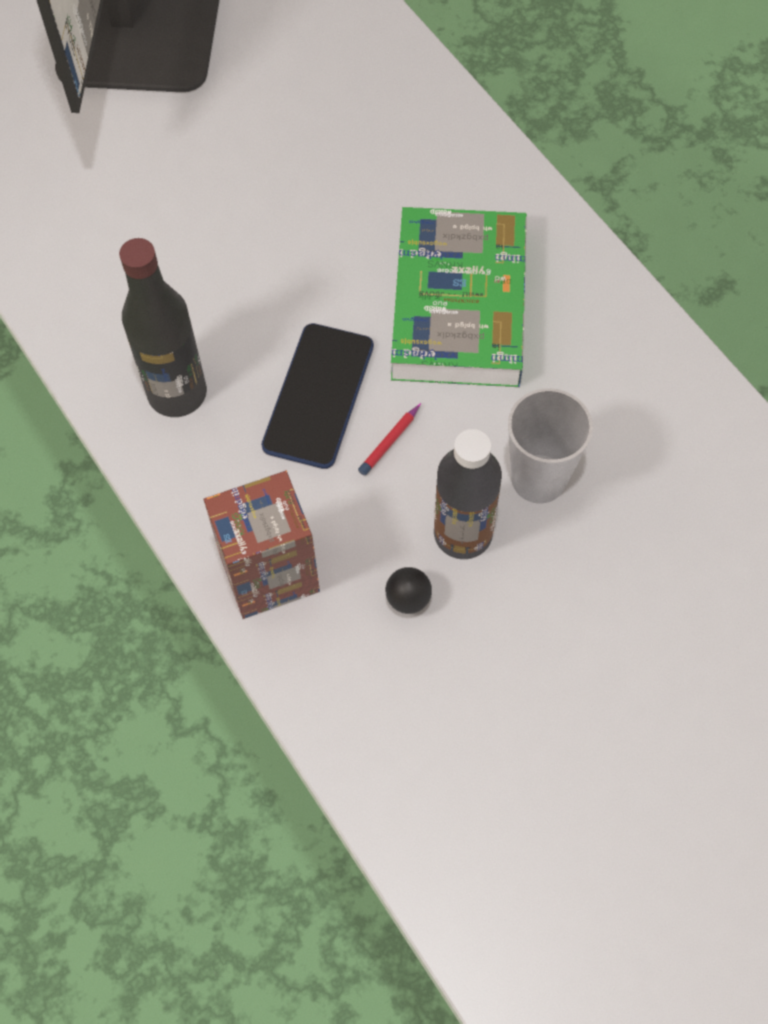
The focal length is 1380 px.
Report the depth value at the bottle at (160,334). Use metres. Roughly is fine. Leave out the unit. 1.2
how far away is the ball at (408,590) from the camera in this shot
Use metres. Roughly is fine. Leave out the unit. 1.2
Determine whether the phone at (318,396) is located at a distance greater than 0.6 metres from the camera. True or false? true
